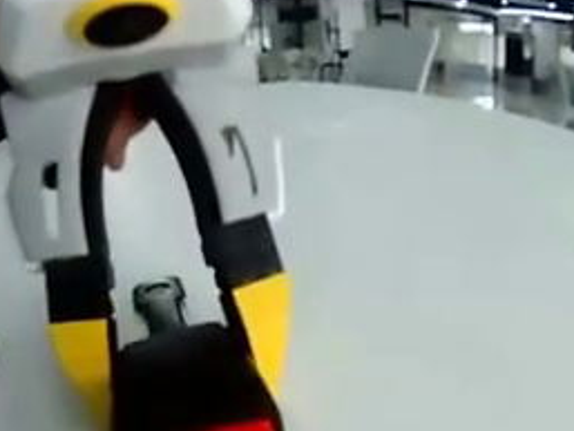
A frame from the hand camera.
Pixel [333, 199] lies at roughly 0.397 m from the camera.
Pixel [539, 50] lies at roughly 4.988 m from the camera.
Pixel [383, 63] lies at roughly 1.510 m from the camera.
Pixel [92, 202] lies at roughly 0.150 m from the camera.
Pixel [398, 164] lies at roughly 0.513 m from the camera.
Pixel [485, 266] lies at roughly 0.277 m from the camera.
